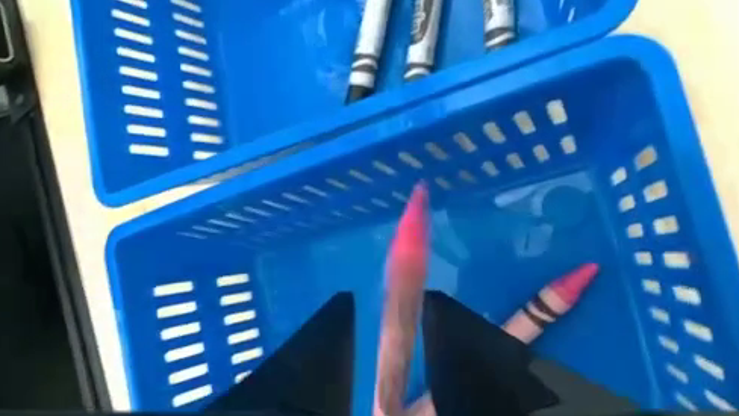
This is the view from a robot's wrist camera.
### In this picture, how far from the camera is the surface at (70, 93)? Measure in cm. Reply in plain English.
The surface at (70, 93) sits 24.4 cm from the camera.

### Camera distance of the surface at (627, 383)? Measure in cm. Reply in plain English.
Along the camera's viewing axis, the surface at (627, 383) is 13.0 cm out.

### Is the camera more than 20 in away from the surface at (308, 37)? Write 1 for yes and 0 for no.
0

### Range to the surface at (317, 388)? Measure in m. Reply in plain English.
Relative to the camera, the surface at (317, 388) sits at a depth of 0.063 m.

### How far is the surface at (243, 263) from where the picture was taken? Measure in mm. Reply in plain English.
The surface at (243, 263) has a depth from the camera of 183 mm.

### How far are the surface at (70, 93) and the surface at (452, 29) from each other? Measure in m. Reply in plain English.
The direct distance between the surface at (70, 93) and the surface at (452, 29) works out to 0.198 m.

